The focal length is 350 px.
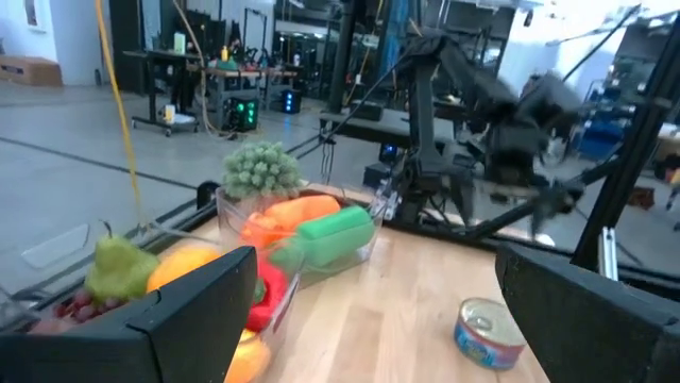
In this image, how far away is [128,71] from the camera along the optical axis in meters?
4.816

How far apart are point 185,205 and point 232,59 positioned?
9.201ft

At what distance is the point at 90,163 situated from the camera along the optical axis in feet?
9.910

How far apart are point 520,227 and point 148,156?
3.514 metres

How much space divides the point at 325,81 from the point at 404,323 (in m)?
5.291

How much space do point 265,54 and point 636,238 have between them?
493.5 centimetres

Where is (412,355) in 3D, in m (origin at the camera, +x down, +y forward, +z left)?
(0.190, 0.406, -0.083)

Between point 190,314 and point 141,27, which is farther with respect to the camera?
point 141,27

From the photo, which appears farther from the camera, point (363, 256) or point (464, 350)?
point (363, 256)

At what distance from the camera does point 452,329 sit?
18.26 inches

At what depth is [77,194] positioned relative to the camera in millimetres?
2463

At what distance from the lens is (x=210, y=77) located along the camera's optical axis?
4.532 meters

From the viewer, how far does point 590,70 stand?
14.618 ft

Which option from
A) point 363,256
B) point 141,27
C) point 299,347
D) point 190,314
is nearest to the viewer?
point 190,314

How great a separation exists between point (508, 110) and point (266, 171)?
1.328 feet

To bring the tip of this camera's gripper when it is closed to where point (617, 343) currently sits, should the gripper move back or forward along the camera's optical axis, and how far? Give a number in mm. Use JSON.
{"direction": "back", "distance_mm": 45}

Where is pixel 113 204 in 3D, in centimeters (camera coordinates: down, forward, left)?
(6.6, 240.0, 161.7)

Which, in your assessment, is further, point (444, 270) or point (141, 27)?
point (141, 27)

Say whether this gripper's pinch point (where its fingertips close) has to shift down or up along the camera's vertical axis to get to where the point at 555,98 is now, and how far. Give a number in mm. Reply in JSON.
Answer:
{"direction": "up", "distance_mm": 146}

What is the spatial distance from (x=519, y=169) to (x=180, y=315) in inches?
18.77

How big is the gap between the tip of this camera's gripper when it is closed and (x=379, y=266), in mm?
489

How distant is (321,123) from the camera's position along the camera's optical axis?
1.232 m

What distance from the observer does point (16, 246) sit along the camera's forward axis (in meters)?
1.817

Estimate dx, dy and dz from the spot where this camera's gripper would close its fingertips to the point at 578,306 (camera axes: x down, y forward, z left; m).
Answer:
(0.005, -0.036, -0.041)

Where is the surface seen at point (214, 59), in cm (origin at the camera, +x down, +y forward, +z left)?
(-177.0, 444.7, 167.5)

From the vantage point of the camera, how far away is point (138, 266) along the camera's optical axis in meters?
0.372

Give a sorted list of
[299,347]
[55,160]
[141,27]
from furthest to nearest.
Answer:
1. [141,27]
2. [55,160]
3. [299,347]
